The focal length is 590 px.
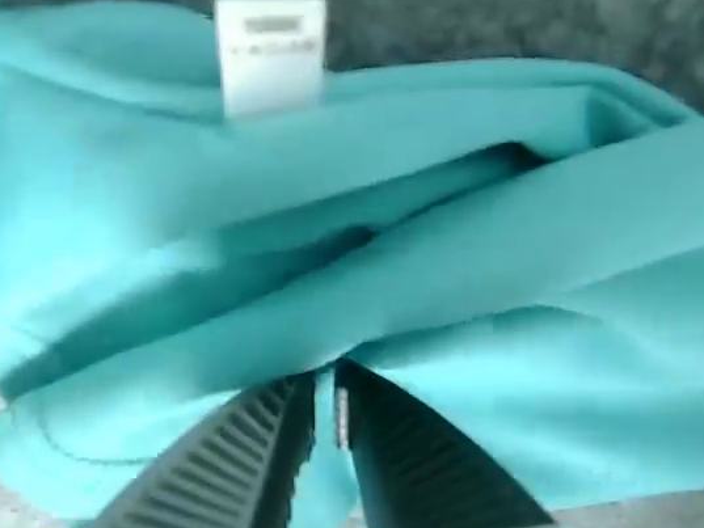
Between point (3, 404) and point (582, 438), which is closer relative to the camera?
point (3, 404)

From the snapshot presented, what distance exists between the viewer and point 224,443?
9.7 cm

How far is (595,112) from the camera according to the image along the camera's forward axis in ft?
0.332

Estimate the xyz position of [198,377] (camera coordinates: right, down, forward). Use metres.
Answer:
(-0.029, 0.022, 0.114)

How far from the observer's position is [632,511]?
190mm

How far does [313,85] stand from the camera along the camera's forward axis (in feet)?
0.312

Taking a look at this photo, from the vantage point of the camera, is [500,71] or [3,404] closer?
[500,71]

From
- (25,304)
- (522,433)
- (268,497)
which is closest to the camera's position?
(268,497)

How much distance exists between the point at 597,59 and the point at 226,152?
0.067 m

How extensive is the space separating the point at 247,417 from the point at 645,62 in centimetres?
9.6

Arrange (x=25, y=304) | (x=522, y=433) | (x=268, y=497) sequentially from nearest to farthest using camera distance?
1. (x=268, y=497)
2. (x=25, y=304)
3. (x=522, y=433)

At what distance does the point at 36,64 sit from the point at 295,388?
6.9 centimetres

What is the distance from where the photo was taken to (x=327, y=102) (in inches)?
3.77

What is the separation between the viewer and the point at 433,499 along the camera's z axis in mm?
86

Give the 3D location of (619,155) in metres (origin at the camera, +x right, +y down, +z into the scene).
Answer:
(0.046, -0.019, 0.102)

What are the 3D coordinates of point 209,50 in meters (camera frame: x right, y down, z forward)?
(-0.022, -0.032, 0.091)

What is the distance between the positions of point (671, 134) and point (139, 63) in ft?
0.286

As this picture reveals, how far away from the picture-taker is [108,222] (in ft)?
0.328

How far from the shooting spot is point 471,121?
3.87 inches

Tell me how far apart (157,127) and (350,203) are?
0.035m

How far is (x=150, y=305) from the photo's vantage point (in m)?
0.114

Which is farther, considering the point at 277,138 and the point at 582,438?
the point at 582,438

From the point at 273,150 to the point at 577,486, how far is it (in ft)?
0.396
